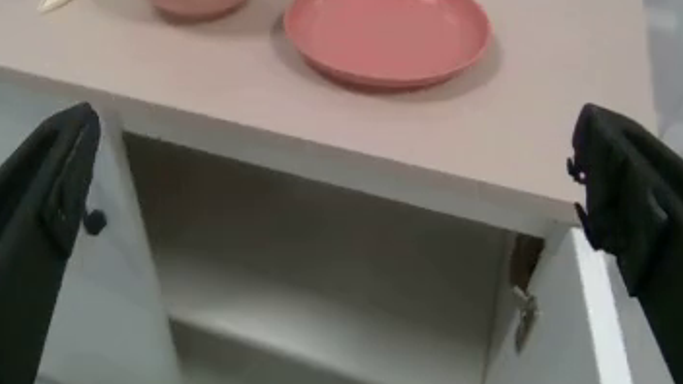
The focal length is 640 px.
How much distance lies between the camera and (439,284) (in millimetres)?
739

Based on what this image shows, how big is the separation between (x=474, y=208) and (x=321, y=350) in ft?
1.05

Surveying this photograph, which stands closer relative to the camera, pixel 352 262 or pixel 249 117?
pixel 249 117

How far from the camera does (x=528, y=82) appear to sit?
49.2cm

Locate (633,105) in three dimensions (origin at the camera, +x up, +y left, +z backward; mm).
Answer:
(64, -213, -475)

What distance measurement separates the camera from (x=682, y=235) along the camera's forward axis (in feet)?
0.31

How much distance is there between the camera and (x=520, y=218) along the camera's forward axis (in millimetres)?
439

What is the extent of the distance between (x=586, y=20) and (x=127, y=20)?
39.8 centimetres

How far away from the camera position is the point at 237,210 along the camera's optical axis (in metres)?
0.82

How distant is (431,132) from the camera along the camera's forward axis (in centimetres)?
45.2

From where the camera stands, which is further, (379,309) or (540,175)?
(379,309)

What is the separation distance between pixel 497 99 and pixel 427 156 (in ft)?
0.27

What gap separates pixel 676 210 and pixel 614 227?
19mm

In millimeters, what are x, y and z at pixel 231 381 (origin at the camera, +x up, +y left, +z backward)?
(-280, 165, -956)

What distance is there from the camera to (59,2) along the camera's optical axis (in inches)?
21.48

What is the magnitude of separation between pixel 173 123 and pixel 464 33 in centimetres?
25.0

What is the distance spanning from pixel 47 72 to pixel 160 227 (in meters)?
0.34

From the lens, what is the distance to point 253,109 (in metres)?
0.47

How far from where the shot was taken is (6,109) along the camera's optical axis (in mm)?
538

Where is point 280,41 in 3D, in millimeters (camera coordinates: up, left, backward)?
(126, 52, -521)

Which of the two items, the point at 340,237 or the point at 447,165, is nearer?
the point at 447,165
